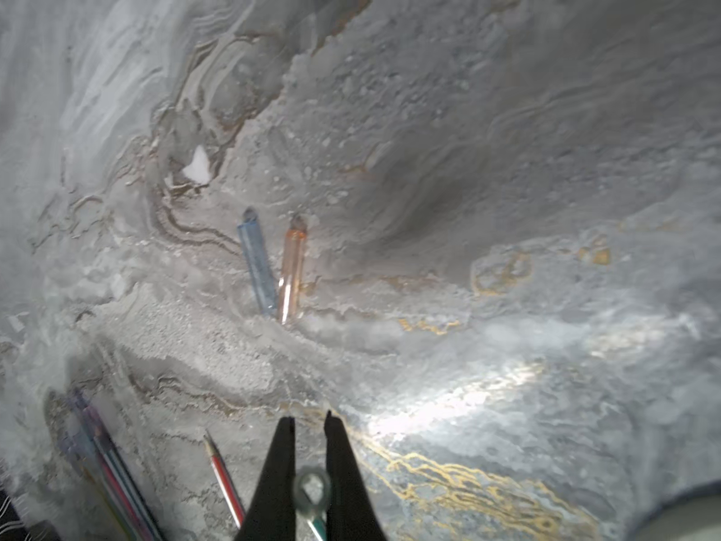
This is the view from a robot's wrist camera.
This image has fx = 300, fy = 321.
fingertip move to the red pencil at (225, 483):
Left by 7.2 cm, down by 15.6 cm and forward by 7.5 cm.
